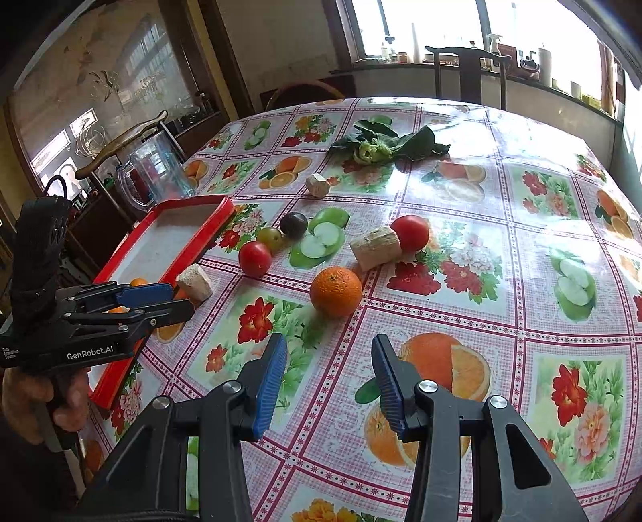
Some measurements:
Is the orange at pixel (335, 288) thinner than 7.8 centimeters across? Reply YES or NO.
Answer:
YES
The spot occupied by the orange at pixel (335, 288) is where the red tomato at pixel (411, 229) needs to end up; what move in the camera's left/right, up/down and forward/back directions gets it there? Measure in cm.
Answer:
left: 6.1 centimeters, down: 4.5 centimeters, back: 2.6 centimeters
